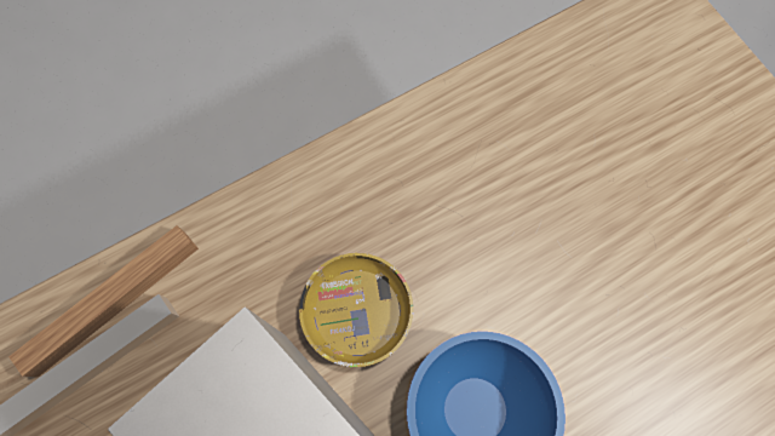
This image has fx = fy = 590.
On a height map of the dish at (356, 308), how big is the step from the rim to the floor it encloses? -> 0.016 m
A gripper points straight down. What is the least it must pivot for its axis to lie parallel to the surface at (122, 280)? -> 90 degrees
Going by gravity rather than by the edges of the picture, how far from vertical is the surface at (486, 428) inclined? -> 90 degrees
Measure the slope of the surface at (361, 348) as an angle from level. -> 2 degrees
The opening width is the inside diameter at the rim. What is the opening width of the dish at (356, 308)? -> 0.064 m
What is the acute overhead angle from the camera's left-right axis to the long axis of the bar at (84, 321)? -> 42 degrees
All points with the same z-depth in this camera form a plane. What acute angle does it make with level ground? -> 17 degrees
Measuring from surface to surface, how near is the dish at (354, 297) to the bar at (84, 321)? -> 0.077 m
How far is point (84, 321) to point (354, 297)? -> 0.161 m
